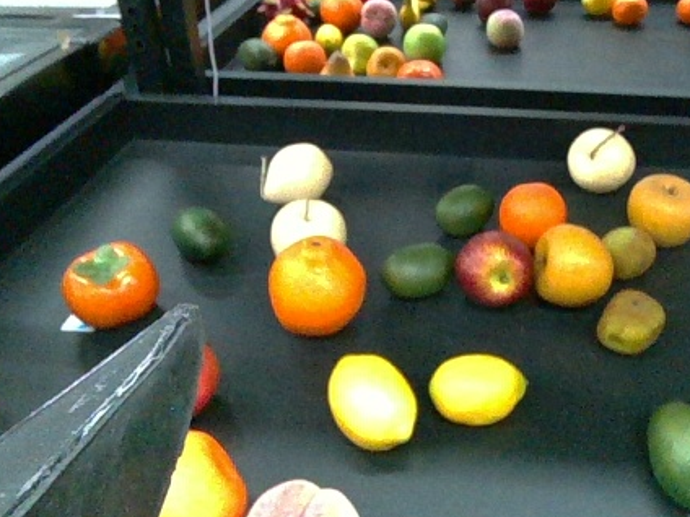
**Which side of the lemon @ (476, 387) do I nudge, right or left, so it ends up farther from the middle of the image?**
Left.

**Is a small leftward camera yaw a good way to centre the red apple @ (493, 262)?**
No.

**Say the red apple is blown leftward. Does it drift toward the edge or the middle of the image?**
The middle.

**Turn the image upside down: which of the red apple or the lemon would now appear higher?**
The lemon.

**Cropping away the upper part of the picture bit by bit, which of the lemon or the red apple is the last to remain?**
The lemon.

